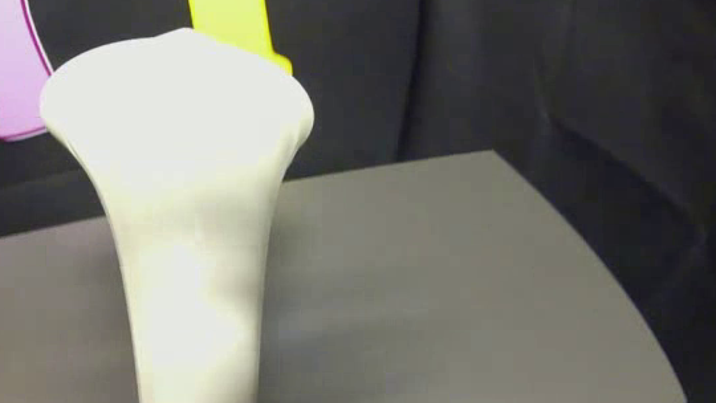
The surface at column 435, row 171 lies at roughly 39.7 centimetres from the camera.
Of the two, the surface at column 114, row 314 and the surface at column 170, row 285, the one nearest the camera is the surface at column 170, row 285.
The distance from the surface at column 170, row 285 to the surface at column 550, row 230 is 32.6 centimetres.
